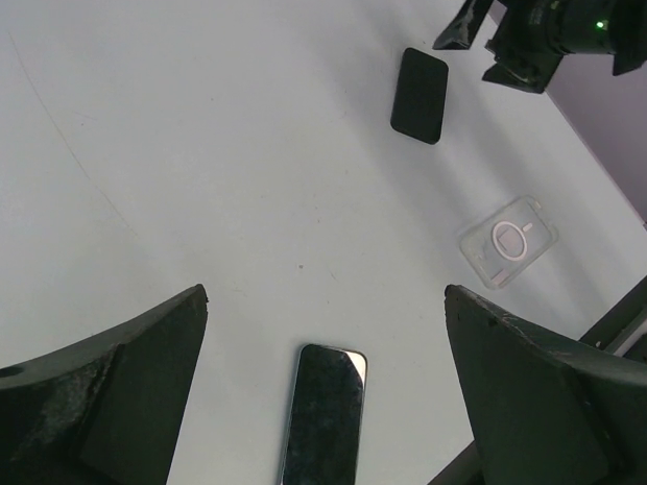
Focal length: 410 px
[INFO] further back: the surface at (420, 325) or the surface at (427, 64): the surface at (427, 64)
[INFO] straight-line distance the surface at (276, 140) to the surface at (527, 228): 351 millimeters
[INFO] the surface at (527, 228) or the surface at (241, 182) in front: the surface at (241, 182)
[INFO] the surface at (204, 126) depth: 452 millimeters
